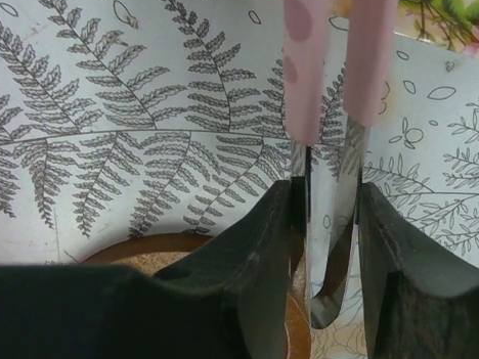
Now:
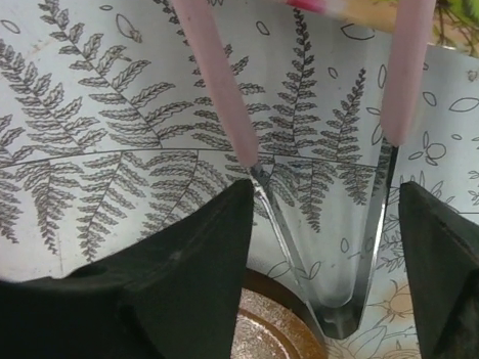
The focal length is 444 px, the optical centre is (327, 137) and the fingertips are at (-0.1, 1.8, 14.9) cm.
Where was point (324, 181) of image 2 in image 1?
[309, 162]
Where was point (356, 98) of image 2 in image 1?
[341, 85]
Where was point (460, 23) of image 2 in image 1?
[439, 18]
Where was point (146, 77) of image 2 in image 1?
[142, 61]
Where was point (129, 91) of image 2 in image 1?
[125, 74]
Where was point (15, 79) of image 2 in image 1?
[13, 60]
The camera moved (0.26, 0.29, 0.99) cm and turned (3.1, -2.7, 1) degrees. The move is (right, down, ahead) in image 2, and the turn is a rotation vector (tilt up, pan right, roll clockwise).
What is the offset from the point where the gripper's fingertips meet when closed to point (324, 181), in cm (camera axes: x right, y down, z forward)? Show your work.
Match in image 1: (309, 162)
Lens distortion: small
Corrected for the turn = (309, 162) rotated by (-3.1, 2.7, -1) degrees = (331, 186)
Shift in x = 331 - 324 = 7 px, too small to triangulate
Depth: about 15.5 cm
Right of the camera = (x - centre x) * depth / focal length = (324 - 327) * 15.5 / 444 = -0.1 cm
Down from the camera = (y - centre y) * depth / focal length = (181 - 137) * 15.5 / 444 = 1.5 cm
Offset = (right, down, depth) - fingertips = (-0.1, 1.5, 15.5) - (-0.1, 1.8, 14.9) = (0.0, -0.3, 0.6) cm
Is that point where the fingertips would close? maybe
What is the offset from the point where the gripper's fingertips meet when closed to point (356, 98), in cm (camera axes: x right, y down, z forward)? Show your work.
Match in image 1: (341, 85)
Lens distortion: small
Corrected for the turn = (341, 85) rotated by (-3.1, 2.7, -1) degrees = (361, 109)
Shift in y = 109 - 98 = 11 px
Pixels from centre = 109 - 137 = -28 px
Depth = (focal length * move down - pixels from centre * move ahead) / shift = (444 * 0.29 - (-28) * 0.99) / 11 = (128.76 - (-27.72)) / 11 = 156.48 / 11 = 14.2 cm
Right of the camera = (x - centre x) * depth / focal length = (356 - 327) * 14.2 / 444 = 0.9 cm
Down from the camera = (y - centre y) * depth / focal length = (98 - 137) * 14.2 / 444 = -1.2 cm
Offset = (right, down, depth) - fingertips = (0.9, -1.2, 14.2) - (-0.1, 1.8, 14.9) = (1.0, -3.0, -0.7) cm
Is that point where the fingertips would close? no
